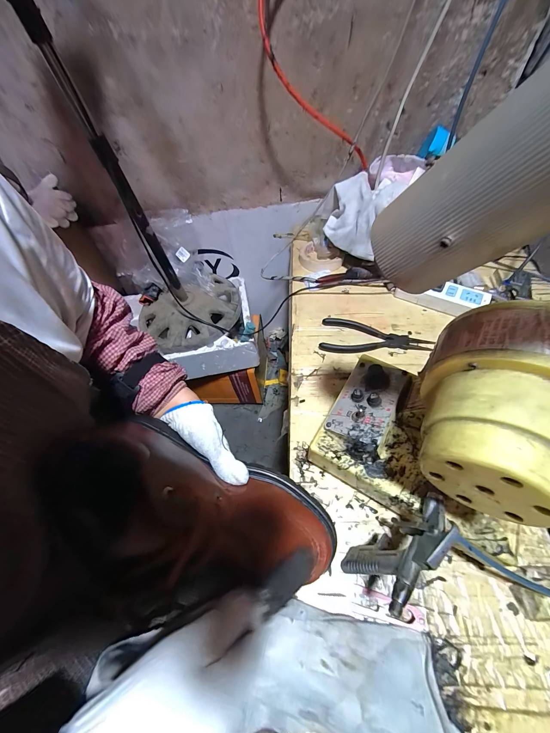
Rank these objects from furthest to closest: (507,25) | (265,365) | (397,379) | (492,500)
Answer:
(265,365) → (507,25) → (397,379) → (492,500)

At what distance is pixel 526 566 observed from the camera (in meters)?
0.29

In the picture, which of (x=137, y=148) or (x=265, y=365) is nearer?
(x=137, y=148)

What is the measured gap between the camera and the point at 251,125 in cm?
59.3

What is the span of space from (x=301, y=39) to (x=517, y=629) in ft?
2.90

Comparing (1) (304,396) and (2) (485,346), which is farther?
(1) (304,396)

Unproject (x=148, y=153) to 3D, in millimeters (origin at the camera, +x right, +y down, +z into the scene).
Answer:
(-287, -482, 624)

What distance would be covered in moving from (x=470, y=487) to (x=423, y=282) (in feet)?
0.51

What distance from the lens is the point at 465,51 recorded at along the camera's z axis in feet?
1.73

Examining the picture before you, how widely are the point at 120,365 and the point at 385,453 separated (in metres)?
0.33

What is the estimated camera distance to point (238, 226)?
76.0 cm

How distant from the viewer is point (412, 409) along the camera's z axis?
0.32 m

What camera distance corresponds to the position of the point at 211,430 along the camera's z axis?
0.32m

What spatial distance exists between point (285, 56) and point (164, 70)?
237mm

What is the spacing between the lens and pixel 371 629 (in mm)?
266

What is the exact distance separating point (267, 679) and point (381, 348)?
42.8 centimetres

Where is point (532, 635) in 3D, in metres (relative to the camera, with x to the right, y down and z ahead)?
(0.248, 0.259, 0.265)

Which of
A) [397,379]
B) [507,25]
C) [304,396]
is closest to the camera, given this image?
[397,379]

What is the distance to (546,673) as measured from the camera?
250mm

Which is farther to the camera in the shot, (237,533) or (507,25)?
(507,25)

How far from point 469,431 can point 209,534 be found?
203 mm

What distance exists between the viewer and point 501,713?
0.24 meters

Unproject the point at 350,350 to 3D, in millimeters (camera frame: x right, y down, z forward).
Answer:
(130, -27, 474)
